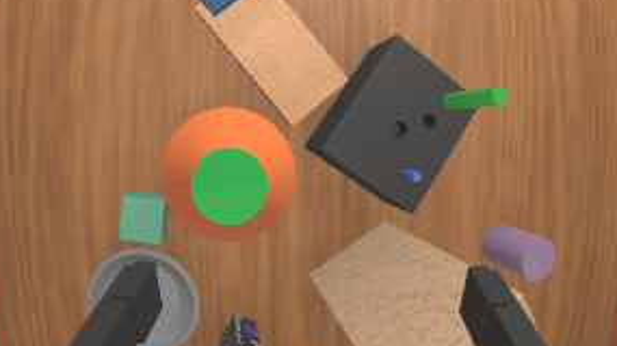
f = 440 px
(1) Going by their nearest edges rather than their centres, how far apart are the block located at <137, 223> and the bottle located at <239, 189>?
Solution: 1.4 cm
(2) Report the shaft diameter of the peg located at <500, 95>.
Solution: 1.1 cm
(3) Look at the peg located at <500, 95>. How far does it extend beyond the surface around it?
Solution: 5.7 cm
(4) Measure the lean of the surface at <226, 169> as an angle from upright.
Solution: 90 degrees
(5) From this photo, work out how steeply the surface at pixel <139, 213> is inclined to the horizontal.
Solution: 0 degrees
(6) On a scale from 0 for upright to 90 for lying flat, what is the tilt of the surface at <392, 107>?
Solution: 90 degrees
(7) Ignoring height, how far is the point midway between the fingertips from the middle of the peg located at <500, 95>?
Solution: 14.0 cm
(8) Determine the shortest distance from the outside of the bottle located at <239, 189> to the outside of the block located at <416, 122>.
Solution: 2.4 cm
